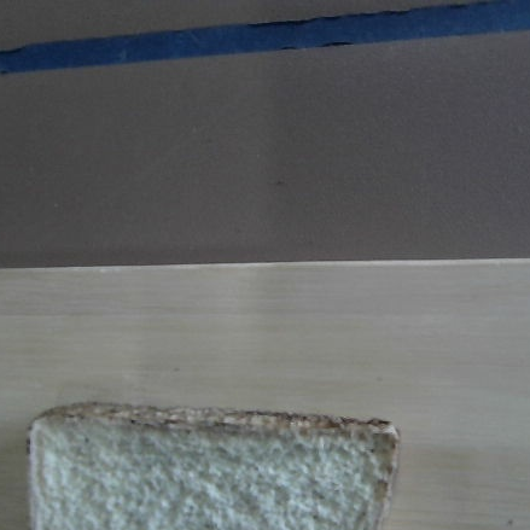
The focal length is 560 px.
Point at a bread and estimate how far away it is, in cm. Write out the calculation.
Position in the image: (144, 491)
Opposite edges: (30, 491), (390, 491)
Size in the image = 390 - 30 = 360 px
Real size ≈ 11.5 cm
Distance = focal length × real size / size in the image = 560 × 11.5 / 360 = 17.9 cm
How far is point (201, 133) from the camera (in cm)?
19.2
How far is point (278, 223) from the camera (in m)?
0.19
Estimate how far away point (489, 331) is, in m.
0.17
